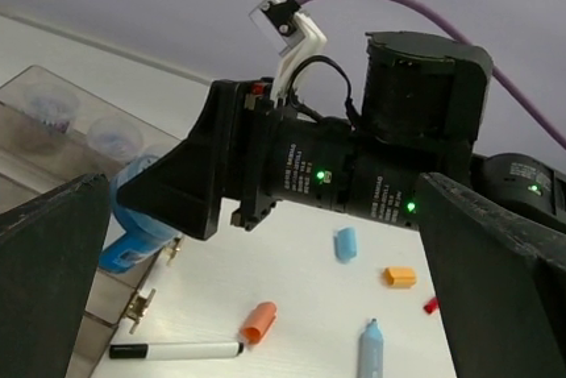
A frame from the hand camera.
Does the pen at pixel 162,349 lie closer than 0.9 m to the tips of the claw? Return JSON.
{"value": true}

